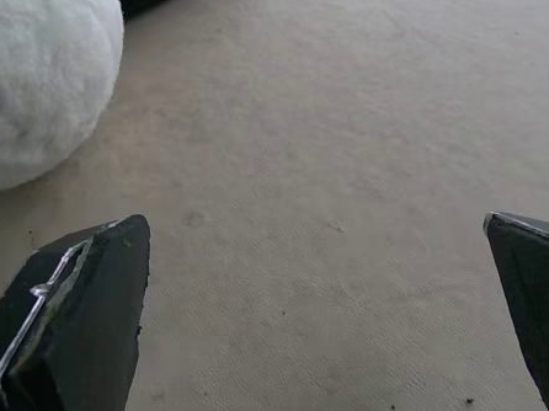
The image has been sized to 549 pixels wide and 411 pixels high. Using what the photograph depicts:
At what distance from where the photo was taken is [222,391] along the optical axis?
0.11m

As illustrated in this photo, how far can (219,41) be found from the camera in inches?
6.86

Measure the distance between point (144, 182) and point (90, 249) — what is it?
68mm

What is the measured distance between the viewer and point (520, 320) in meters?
0.09

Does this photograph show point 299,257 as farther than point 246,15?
No

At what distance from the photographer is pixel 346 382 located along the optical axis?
107mm

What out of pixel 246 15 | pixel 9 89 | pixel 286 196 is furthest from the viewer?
pixel 246 15

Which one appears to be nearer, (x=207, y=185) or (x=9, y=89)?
(x=9, y=89)

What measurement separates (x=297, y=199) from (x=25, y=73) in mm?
75

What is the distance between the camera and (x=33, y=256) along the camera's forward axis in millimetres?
72

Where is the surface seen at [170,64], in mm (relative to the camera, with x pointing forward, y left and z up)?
(170, 37, 50)

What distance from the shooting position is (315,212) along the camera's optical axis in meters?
0.13

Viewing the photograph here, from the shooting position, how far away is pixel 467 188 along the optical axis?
0.432ft

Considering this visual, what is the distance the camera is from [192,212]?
0.441 feet

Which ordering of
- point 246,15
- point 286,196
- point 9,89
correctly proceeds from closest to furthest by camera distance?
point 9,89 → point 286,196 → point 246,15

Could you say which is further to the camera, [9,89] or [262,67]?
[262,67]

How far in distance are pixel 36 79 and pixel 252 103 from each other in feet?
0.21

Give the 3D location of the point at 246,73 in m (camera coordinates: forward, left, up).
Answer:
(0.164, 0.009, 0.045)

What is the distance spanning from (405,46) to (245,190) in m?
0.08

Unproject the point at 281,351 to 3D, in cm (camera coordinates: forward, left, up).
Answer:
(11.2, -0.1, -3.3)

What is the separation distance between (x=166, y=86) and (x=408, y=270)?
3.92 inches

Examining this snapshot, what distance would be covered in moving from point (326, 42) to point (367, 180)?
0.06 metres

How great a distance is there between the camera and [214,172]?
14.2cm
